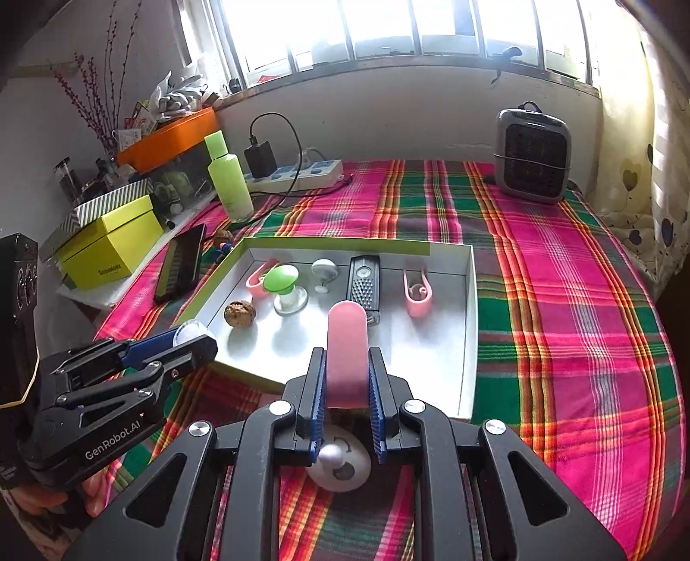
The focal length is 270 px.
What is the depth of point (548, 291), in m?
0.194
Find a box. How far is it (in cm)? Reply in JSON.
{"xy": [432, 351], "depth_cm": 18.4}
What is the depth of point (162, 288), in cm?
30.2
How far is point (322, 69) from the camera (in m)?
0.426
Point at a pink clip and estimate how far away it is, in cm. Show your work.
Pixel: (418, 294)
Edges: (404, 294), (432, 291)
Span in pixels = √((432 - 404)² + (294 - 291)²) = 28 px
Actual span ≈ 2.3 cm
Distance = focal length × actual span / span in pixels = 270 × 2.3 / 28 = 22.2 cm
